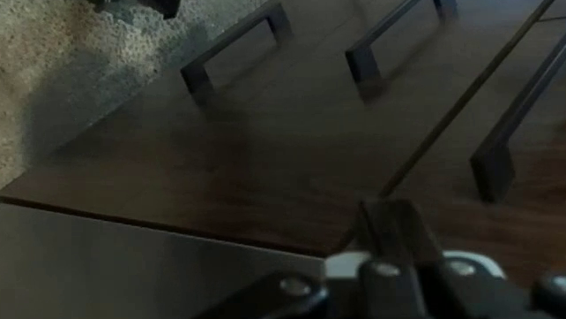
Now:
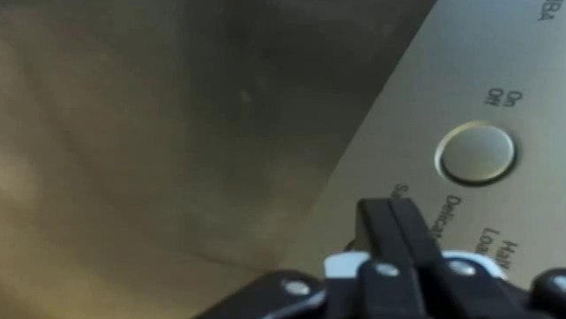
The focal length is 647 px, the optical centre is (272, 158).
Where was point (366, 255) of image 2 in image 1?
on the gripper
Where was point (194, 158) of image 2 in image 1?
out of view
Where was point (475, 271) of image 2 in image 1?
on the gripper
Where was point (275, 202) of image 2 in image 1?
out of view
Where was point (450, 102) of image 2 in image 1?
out of view
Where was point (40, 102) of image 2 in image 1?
out of view
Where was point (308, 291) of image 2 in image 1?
on the gripper
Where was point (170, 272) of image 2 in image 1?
out of view
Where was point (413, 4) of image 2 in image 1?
out of view
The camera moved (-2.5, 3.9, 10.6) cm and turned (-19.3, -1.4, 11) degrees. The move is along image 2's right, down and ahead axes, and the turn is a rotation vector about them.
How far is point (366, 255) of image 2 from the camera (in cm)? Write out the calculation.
In image 1: it moves with the camera, so can't triangulate
Estimated depth ~ 14.5 cm
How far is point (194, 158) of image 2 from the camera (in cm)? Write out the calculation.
In image 1: out of view, so can't triangulate
Estimated depth ~ 28.9 cm
